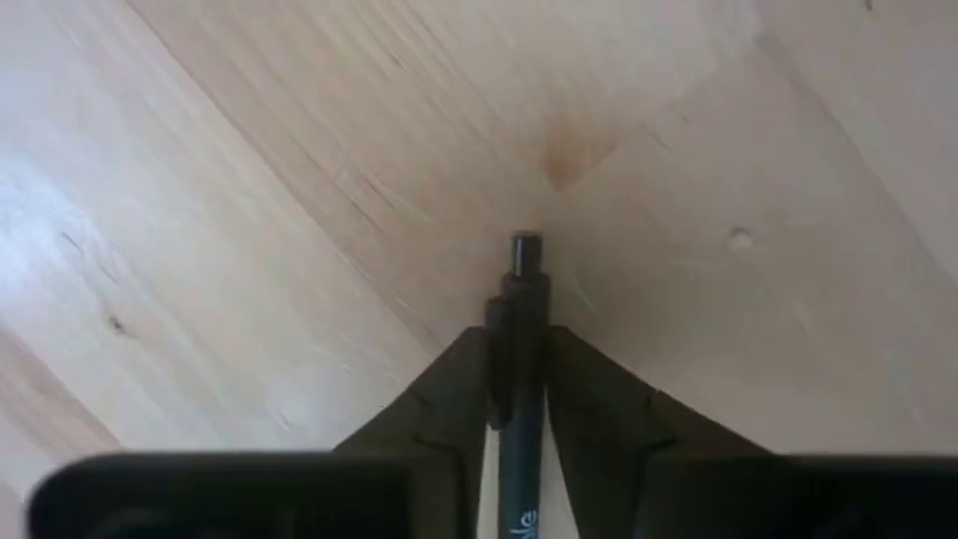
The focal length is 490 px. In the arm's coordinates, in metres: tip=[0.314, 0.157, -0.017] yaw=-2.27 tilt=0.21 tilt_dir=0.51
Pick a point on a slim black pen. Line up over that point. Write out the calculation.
Slim black pen: pixel (520, 337)
Going straight down, the gripper lands at: (524, 349)
Error right in the picture ≈ 0.000 m
Error up in the picture ≈ 0.006 m
Picture right, in the arm's axes = (cos(yaw), sin(yaw)) = (cos(-2.27), sin(-2.27)) = (-0.644, -0.765)
Picture up, in the arm's axes = (-sin(yaw), cos(yaw)) = (0.765, -0.644)
Move = error right × picture right + error up × picture up = 0.000 × (-0.644, -0.765) + 0.006 × (0.765, -0.644) = (0.005, -0.004) m
Target = tip + move = (0.314, 0.157) + (0.005, -0.004) = (0.319, 0.153) m
Distance to move = √(0.005² + (-0.004)²) = 0.006 m
Lined up to begin with (within 0.02 m)? 0.006 < 0.02, so yes
